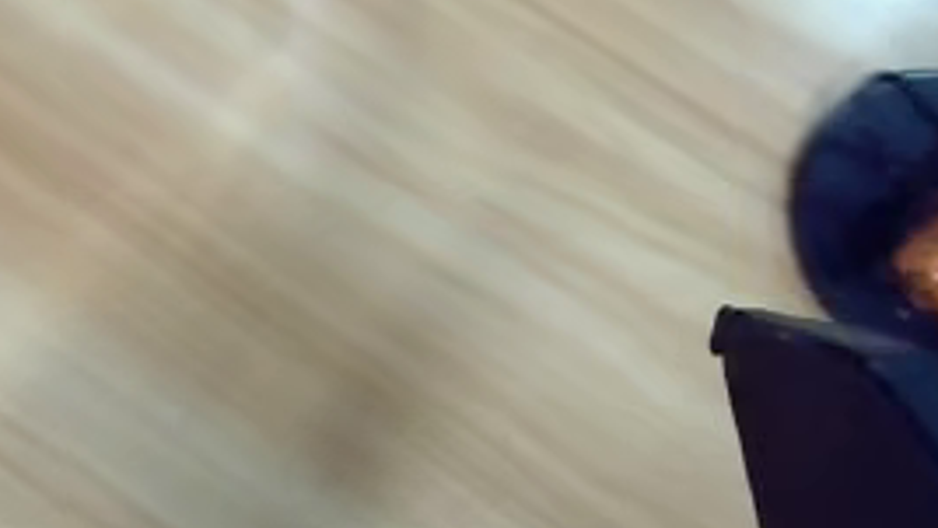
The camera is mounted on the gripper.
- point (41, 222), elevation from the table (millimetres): 0
